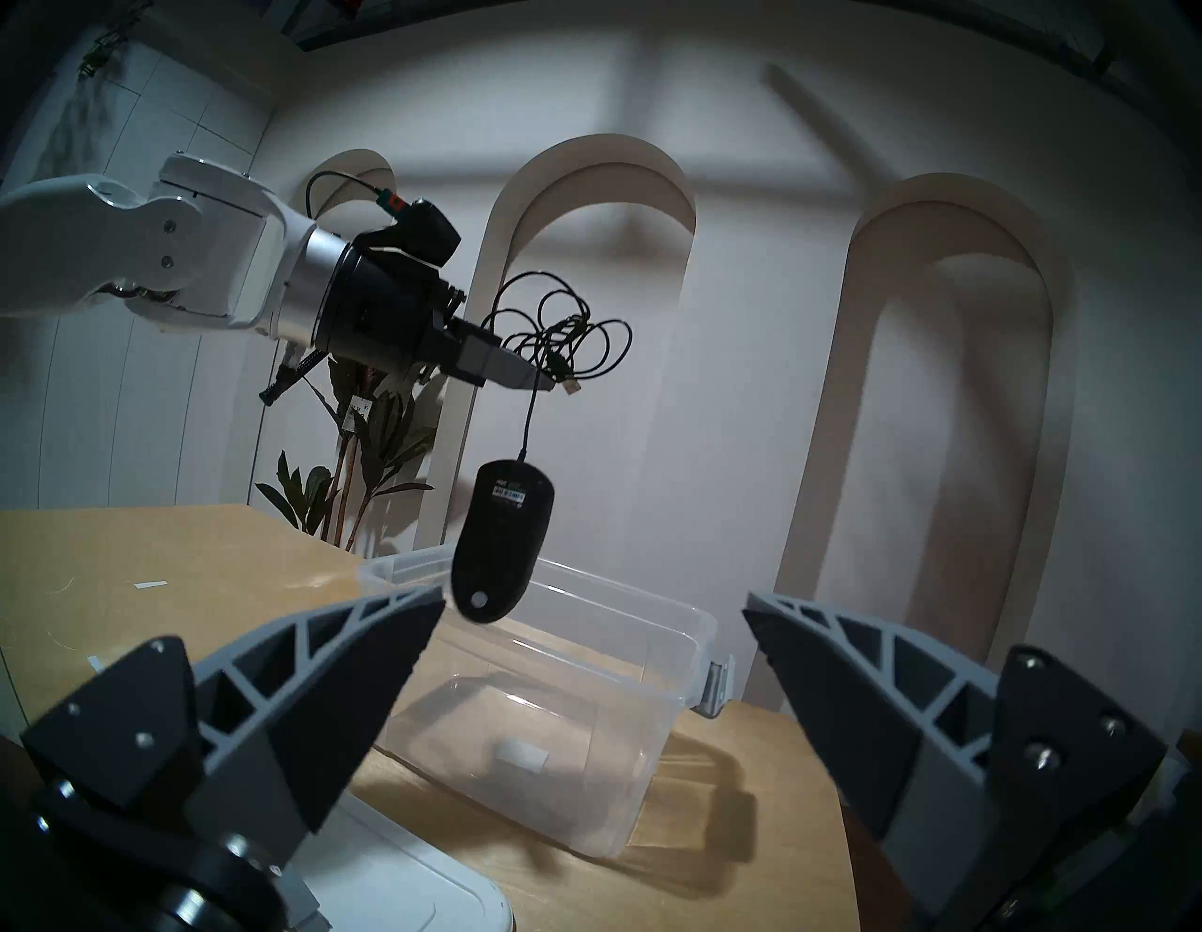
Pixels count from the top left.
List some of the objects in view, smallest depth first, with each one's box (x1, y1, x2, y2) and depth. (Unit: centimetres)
- white plastic lid: [291, 792, 513, 932]; 23.4 cm
- clear plastic box: [358, 545, 717, 857]; 29.7 cm
- green potted plant: [256, 357, 437, 551]; 161.0 cm

